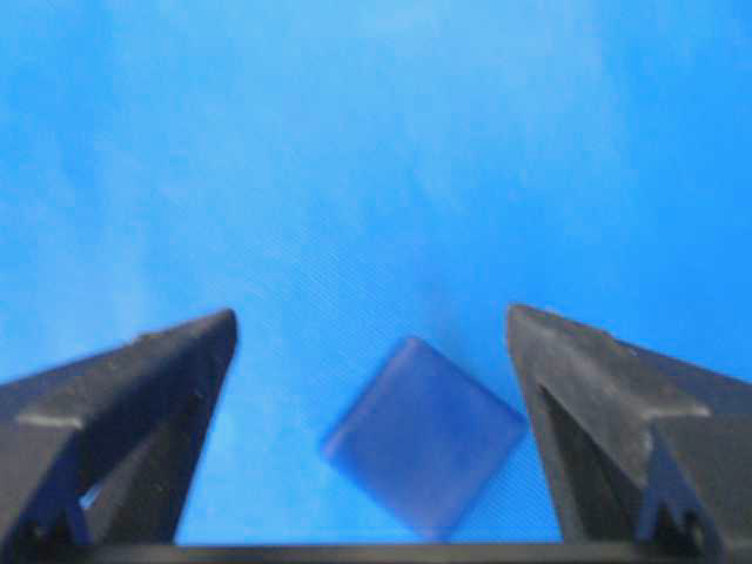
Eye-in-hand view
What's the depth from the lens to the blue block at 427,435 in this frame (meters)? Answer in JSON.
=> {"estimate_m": 0.178}
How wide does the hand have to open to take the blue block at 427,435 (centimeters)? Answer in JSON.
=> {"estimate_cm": 3.5}
